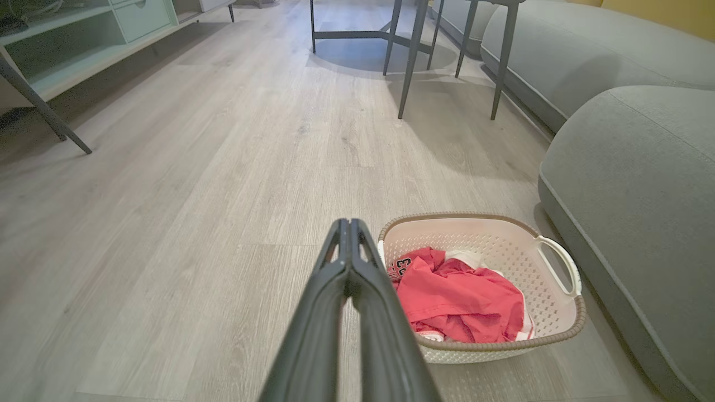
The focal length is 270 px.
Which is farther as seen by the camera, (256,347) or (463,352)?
(256,347)

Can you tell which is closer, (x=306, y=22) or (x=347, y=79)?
(x=347, y=79)

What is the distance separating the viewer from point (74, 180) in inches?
31.71

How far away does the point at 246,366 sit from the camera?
45.4 centimetres

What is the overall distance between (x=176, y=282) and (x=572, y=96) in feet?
4.124

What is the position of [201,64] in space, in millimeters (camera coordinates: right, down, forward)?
(-871, -717, 1526)

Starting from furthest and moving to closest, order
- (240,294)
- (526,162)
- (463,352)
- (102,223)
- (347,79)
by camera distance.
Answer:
(347,79) → (526,162) → (102,223) → (240,294) → (463,352)

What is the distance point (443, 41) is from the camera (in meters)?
1.948

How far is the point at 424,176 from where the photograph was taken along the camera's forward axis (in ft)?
2.747

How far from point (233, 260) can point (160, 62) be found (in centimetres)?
154.7

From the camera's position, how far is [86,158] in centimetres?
88.1

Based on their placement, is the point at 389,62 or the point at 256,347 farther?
the point at 389,62

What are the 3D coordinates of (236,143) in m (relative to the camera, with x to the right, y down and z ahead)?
(-0.420, -0.167, 0.956)

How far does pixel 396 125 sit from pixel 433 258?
2.134 feet

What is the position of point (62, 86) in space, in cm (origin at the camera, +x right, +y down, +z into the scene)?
(-102.8, -36.4, 90.5)

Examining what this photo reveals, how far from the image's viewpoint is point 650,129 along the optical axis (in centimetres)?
43.2

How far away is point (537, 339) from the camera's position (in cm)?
34.5

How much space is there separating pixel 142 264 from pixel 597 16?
1766 mm

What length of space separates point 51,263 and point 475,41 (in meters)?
2.097

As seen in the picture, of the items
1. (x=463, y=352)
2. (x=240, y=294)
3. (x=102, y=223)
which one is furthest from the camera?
(x=102, y=223)

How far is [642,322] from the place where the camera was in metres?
0.396

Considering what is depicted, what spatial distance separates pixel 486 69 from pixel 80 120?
1977 millimetres

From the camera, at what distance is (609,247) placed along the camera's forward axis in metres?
0.464
